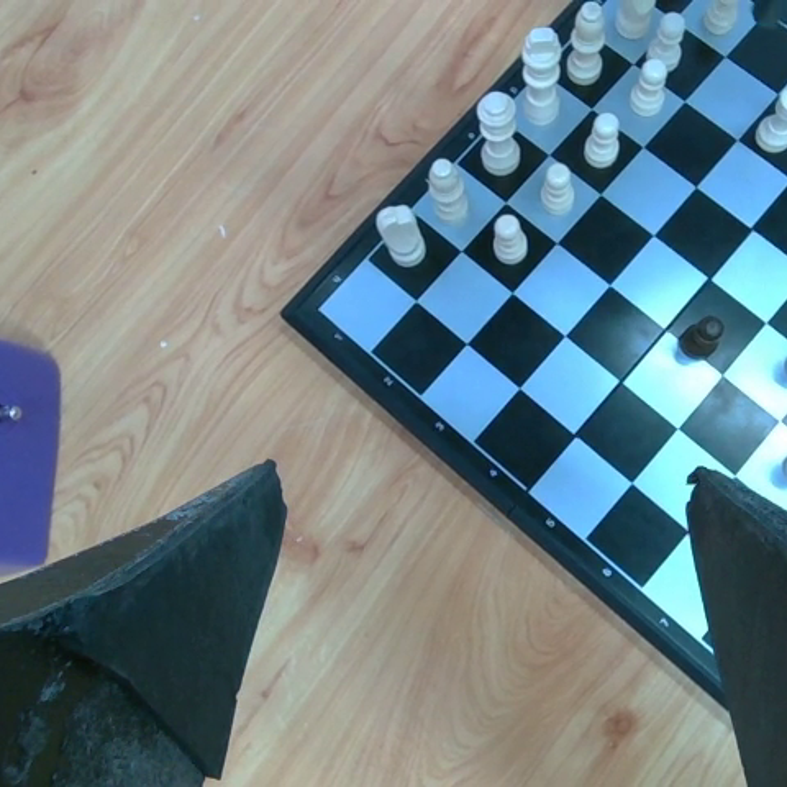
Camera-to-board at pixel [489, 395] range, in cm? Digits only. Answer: 32.0
